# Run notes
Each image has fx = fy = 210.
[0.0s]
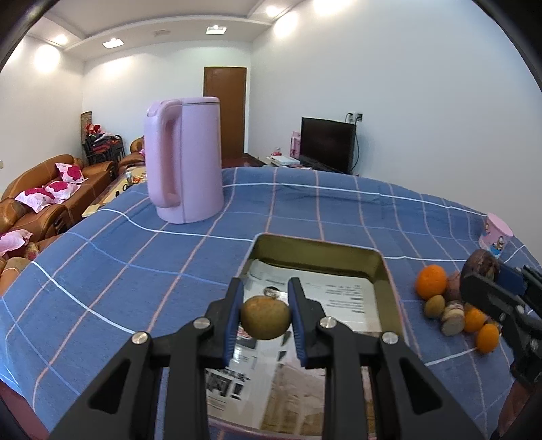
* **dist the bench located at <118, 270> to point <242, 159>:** 428.0 centimeters.
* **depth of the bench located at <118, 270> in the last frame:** 22.0 centimeters.
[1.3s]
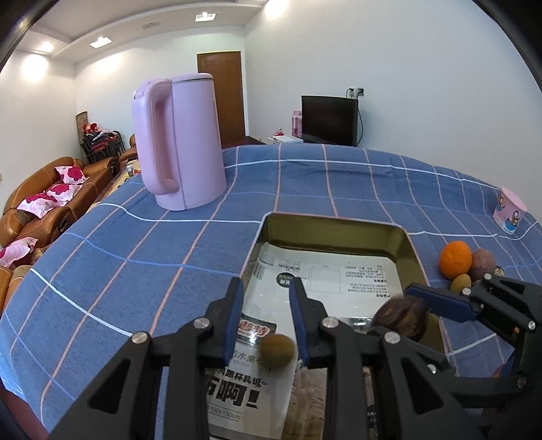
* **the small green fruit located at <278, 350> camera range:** 12.8 centimeters.
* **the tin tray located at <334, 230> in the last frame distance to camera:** 20.6 centimeters.
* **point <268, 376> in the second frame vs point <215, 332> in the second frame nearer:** Point <215, 332> in the second frame.
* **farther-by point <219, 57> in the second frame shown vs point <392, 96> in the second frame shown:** 187.6 centimeters.
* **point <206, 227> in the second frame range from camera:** 26.6 centimeters.
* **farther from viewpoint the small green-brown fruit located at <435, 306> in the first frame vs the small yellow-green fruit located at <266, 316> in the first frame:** The small green-brown fruit.
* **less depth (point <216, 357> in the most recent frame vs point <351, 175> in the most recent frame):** Point <216, 357> in the most recent frame.
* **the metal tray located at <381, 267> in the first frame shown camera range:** 20.1 centimeters.
